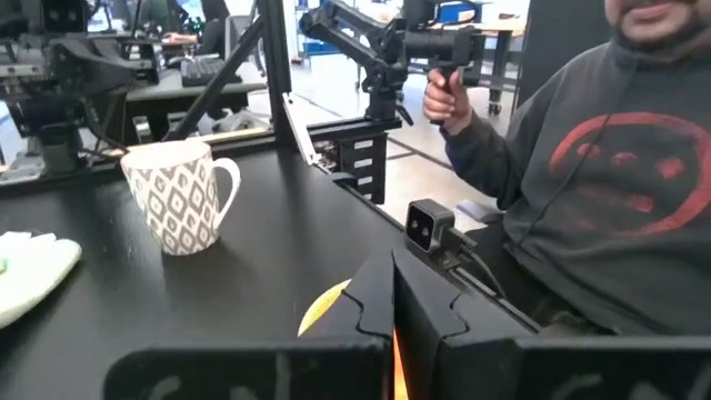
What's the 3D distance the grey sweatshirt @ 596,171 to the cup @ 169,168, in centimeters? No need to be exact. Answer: roughly 62 centimeters
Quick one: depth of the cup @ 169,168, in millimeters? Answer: roughly 338 millimeters
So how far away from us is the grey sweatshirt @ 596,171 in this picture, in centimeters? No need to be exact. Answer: roughly 58 centimeters
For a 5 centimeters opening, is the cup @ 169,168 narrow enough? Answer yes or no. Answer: no
